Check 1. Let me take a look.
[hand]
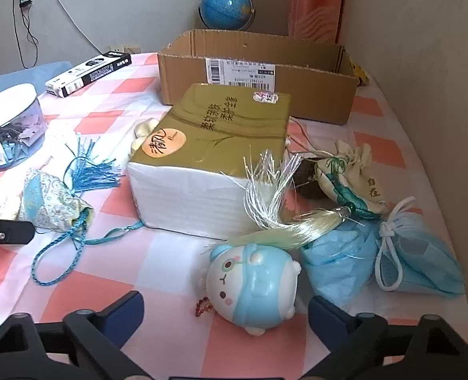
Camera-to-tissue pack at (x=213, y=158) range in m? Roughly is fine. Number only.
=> 0.18
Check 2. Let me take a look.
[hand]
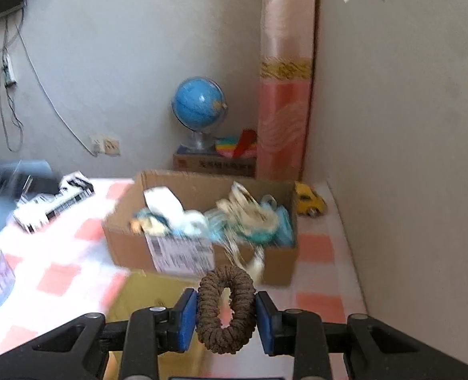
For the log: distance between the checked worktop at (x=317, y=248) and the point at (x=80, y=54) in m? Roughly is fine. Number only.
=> 1.36
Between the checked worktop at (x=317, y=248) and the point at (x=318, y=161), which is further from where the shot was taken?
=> point at (x=318, y=161)
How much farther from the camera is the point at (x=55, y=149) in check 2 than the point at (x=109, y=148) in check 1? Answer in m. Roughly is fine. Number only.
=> 1.13
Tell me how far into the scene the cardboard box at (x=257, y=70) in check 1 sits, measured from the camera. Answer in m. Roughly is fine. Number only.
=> 0.30
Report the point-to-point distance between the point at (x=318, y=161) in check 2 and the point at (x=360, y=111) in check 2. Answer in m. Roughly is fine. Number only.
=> 0.31
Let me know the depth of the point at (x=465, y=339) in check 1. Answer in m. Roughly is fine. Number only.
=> 0.14
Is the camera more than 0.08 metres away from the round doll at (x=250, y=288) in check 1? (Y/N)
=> Y
